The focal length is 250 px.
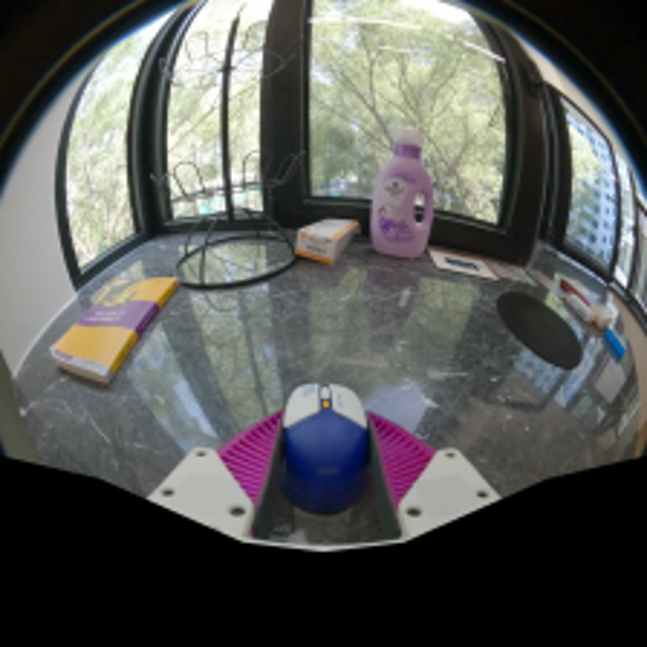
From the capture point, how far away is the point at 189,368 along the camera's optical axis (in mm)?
245

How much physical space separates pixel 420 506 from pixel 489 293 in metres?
0.45

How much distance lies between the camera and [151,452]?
0.520 feet

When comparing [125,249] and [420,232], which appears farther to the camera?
[125,249]

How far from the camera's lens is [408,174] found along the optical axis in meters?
0.40

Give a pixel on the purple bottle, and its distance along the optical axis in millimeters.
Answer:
(408, 197), 423 millimeters

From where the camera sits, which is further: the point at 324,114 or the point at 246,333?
the point at 324,114

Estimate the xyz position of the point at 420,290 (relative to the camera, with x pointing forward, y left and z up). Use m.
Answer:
(0.390, -0.157, 0.053)

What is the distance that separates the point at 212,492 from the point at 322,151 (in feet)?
2.20

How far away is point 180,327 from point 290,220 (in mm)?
413

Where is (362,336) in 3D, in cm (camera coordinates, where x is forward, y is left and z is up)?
(29.6, -4.5, -1.6)

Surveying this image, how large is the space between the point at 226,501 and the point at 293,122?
63.8 centimetres

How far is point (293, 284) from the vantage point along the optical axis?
0.40 meters

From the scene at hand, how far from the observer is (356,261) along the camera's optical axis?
0.48 m

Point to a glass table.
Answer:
[290,333]

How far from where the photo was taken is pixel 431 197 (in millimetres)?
432

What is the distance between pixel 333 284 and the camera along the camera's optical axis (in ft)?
1.30

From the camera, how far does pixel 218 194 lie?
2.049ft

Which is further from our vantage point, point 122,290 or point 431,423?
point 122,290
